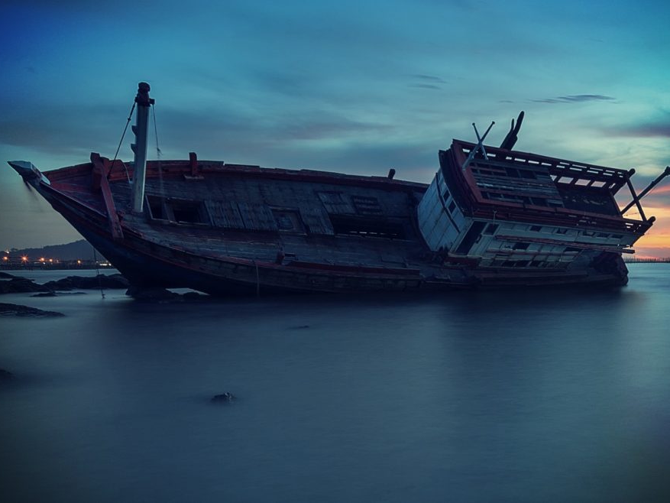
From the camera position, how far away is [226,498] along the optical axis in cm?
709

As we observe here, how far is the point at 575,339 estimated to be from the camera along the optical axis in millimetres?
20171

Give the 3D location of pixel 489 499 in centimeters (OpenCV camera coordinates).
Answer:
(183, 295, 717)

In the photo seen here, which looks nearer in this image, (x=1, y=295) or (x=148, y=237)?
(x=148, y=237)

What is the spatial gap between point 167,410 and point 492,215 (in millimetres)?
24106

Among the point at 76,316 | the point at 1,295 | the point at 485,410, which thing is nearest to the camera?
the point at 485,410

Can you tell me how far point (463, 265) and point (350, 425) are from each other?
24.5 meters

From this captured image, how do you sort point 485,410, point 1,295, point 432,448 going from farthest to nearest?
1. point 1,295
2. point 485,410
3. point 432,448

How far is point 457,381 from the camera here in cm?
1354

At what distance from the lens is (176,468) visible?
25.9ft

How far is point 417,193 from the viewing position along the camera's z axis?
128 feet

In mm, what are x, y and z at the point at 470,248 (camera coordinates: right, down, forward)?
(7437, -147, 32983)

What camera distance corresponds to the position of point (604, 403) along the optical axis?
11689 mm

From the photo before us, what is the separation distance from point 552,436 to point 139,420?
6.68 metres

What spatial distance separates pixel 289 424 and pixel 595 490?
4.77 metres

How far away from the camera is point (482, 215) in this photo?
31.3 metres

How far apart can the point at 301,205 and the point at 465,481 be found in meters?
26.0

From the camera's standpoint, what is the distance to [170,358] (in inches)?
620

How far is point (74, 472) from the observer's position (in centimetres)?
779

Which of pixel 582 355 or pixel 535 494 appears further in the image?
pixel 582 355

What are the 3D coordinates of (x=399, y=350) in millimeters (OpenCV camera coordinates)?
(1874, 2853, 17394)

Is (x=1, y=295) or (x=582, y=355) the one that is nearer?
(x=582, y=355)

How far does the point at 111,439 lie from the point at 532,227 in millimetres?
28936
